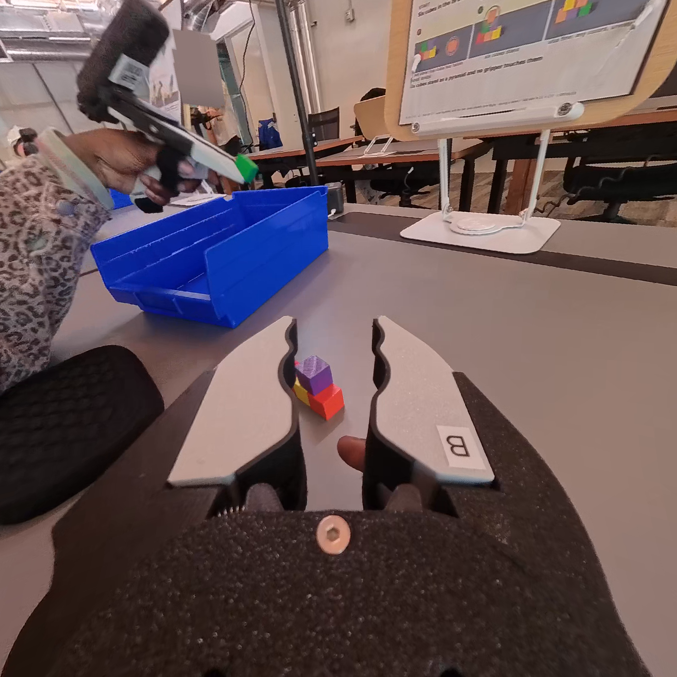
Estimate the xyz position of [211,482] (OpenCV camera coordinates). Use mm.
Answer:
(-28, 32, 62)

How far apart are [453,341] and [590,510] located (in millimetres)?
156

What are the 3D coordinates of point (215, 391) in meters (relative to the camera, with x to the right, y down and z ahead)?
(-0.037, 0.016, 0.085)

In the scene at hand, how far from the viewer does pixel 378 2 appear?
377.1cm

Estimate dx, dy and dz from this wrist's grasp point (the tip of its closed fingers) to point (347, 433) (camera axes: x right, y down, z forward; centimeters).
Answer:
(0.8, 8.0, 6.9)

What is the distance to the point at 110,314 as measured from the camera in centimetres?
43.2

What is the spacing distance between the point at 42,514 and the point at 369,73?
5.894m

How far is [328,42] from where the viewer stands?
14.887 feet

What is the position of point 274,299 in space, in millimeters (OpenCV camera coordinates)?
(-91, -55, 400)

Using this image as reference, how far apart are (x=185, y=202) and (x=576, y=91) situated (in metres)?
1.264

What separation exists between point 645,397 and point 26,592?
0.409m

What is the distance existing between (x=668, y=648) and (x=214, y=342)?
375 millimetres

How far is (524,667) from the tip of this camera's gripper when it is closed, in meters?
0.122

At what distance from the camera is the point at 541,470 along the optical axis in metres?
0.065

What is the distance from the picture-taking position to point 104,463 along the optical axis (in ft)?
0.694

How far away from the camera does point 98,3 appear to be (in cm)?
395.9

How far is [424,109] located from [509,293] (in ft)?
1.053

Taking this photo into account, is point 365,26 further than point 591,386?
Yes

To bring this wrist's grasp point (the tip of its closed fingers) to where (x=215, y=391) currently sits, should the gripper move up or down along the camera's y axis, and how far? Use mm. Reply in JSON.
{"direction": "down", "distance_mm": 24}

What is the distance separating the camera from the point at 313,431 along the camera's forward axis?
21.9 centimetres

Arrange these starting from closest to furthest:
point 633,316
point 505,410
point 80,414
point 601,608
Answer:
point 601,608 → point 505,410 → point 80,414 → point 633,316

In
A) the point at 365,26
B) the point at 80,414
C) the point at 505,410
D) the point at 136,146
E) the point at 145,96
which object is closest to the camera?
the point at 505,410

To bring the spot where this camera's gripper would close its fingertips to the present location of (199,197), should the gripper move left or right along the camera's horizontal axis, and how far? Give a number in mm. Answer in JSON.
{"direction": "left", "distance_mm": 598}

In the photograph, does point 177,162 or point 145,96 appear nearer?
point 177,162

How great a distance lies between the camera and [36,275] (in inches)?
10.85

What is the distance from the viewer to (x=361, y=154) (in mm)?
2026
